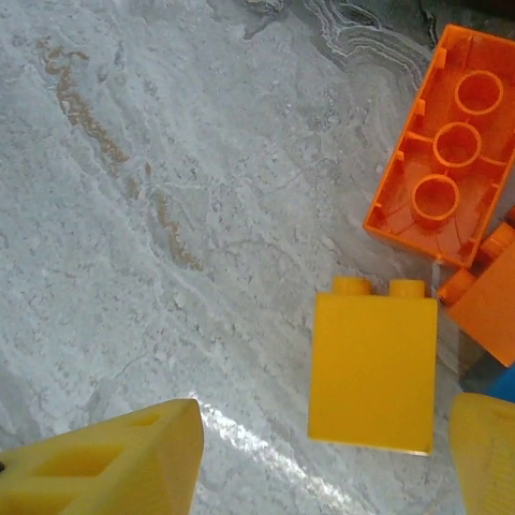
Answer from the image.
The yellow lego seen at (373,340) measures 3 centimetres across.
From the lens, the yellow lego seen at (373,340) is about 11 centimetres away.
